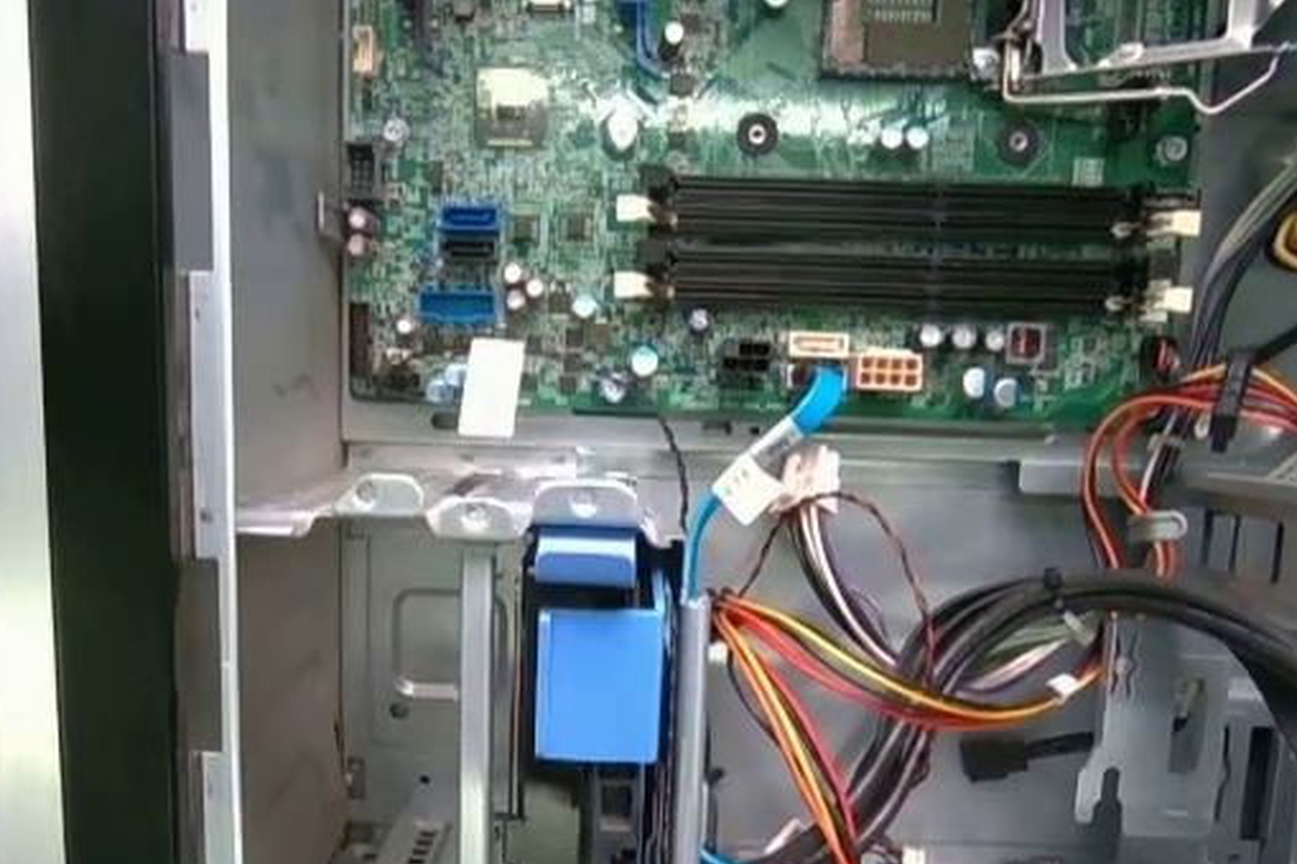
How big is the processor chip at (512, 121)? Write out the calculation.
Real size: about 2.2 cm
Opposite edges: (512, 70), (512, 149)
Size in the image = 149 - 70 = 79 px
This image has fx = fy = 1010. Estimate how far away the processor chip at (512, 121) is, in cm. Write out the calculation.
Distance from the camera = focal length * real size / size in the image = 1010 * 2.2 / 79 = 28.1 cm
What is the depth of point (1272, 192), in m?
0.28
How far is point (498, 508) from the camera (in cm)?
16.6
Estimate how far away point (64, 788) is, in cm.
15.9
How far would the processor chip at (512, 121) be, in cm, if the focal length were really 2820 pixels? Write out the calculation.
Distance from the camera = focal length * real size / size in the image = 2820 * 2.2 / 79 = 78.5 cm
